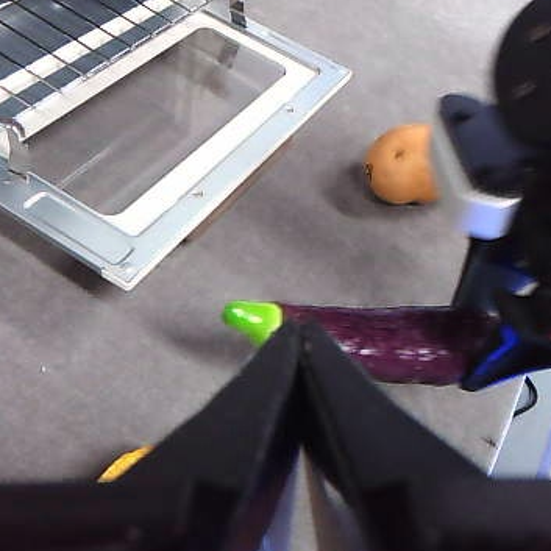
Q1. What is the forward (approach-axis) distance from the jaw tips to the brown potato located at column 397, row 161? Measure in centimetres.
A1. 40.6 cm.

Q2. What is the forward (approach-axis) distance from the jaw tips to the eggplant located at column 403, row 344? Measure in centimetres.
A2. 23.6 cm.

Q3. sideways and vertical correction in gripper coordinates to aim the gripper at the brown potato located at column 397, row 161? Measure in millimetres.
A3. Move the gripper 73 mm right and 88 mm down.

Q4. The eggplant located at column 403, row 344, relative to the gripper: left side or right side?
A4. Right!

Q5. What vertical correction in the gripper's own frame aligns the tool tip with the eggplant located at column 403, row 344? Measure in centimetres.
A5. The gripper's vertical error to the eggplant located at column 403, row 344, expressed in its own frame, is 14.2 cm down.

